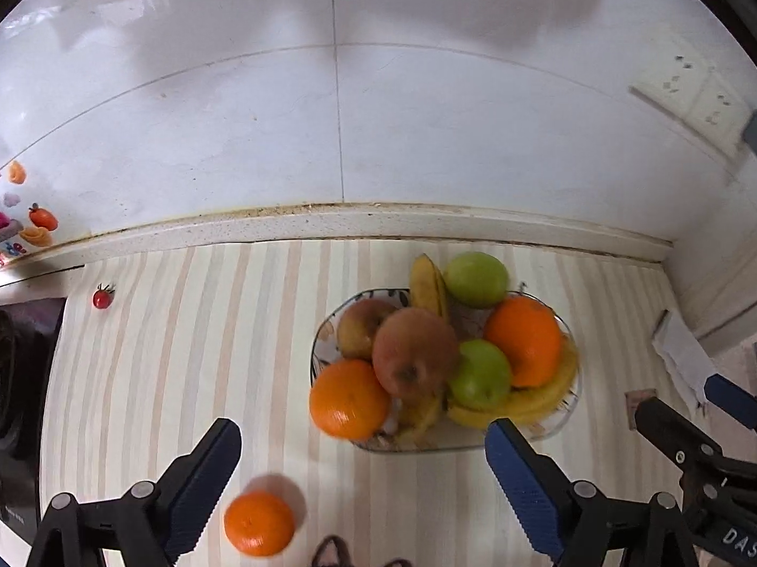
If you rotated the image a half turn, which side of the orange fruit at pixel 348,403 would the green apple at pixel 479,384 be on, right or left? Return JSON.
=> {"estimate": "left"}
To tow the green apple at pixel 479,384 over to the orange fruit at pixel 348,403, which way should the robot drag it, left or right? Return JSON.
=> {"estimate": "left"}
